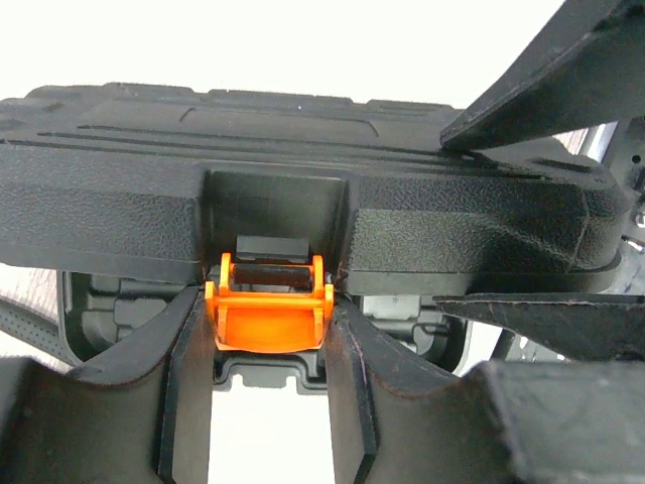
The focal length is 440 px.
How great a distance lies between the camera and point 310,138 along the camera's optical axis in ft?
0.48

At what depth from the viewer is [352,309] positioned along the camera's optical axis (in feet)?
0.38

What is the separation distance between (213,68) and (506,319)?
24.6cm

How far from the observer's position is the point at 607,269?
14.1 centimetres

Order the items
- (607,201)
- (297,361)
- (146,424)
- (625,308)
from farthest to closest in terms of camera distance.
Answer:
1. (297,361)
2. (607,201)
3. (625,308)
4. (146,424)

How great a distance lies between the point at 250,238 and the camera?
0.13 m

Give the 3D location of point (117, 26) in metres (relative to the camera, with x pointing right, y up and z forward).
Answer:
(-0.137, 0.143, 0.277)

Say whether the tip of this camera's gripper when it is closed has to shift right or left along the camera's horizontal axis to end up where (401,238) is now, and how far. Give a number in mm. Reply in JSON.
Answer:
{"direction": "right", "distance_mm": 39}

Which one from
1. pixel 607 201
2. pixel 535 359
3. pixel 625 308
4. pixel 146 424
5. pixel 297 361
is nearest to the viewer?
pixel 146 424

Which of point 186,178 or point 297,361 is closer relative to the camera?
point 186,178

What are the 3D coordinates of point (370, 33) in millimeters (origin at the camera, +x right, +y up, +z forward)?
(32, 141, 298)

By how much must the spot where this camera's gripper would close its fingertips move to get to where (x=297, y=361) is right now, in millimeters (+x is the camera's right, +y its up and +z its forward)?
(5, -35, 49)

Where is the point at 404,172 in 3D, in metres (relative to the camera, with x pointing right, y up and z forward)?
(0.023, 0.020, 0.129)

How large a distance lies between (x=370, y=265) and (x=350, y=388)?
4.7 cm

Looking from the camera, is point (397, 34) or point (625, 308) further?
point (397, 34)

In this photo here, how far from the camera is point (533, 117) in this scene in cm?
13.2

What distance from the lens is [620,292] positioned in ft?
1.05

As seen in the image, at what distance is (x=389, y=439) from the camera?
0.207ft

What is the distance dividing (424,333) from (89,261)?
0.15 m

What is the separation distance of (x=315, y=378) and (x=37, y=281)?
0.673 feet

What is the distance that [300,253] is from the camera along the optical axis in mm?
130

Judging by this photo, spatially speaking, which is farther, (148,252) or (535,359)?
(535,359)

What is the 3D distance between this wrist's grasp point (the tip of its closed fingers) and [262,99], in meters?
0.10

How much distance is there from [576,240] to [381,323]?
9.0 centimetres

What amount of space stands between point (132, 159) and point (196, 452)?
7.7 centimetres

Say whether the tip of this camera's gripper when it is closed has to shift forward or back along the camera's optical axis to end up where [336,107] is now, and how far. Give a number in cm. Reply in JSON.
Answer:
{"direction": "forward", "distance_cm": 4.9}

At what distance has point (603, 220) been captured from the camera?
0.448ft
